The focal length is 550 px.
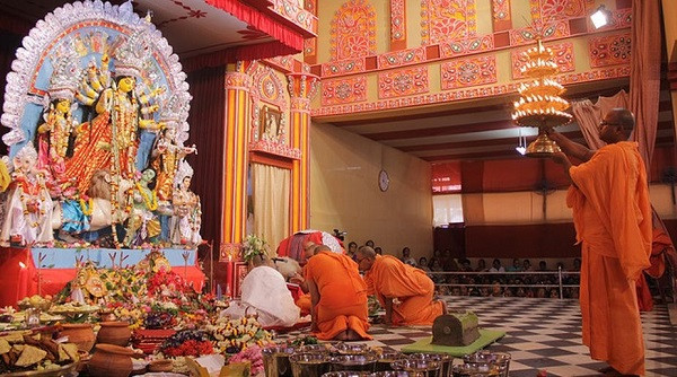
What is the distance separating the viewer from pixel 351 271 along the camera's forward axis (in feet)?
18.0

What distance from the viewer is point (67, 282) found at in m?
5.58

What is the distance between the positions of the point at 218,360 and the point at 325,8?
922 centimetres

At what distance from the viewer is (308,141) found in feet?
34.7

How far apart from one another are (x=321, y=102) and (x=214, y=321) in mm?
7124

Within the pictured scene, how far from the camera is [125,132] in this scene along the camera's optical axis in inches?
263

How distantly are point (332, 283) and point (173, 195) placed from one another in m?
2.97

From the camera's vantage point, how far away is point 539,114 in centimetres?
445

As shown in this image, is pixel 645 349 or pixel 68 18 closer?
pixel 645 349

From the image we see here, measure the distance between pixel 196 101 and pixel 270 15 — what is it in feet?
6.85

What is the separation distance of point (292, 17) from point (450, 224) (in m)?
9.30

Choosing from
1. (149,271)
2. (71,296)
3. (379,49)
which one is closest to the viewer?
(71,296)

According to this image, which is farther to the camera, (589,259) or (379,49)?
(379,49)

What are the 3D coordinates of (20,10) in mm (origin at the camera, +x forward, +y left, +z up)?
(7066, 4059, 2271)

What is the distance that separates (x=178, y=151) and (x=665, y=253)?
23.0ft

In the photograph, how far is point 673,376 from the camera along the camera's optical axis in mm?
3729

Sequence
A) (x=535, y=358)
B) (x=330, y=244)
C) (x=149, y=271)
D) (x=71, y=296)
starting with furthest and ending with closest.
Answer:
1. (x=330, y=244)
2. (x=149, y=271)
3. (x=71, y=296)
4. (x=535, y=358)

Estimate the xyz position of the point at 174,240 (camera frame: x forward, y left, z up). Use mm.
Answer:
(7230, 2147, -686)

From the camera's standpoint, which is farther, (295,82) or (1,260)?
(295,82)

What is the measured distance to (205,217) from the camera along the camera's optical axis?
28.2 feet

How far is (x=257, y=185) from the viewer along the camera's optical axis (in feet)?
30.7

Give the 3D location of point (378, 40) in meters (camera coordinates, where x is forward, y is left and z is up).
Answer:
(10.75, -0.78, 2.88)

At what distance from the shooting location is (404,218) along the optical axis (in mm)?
14172
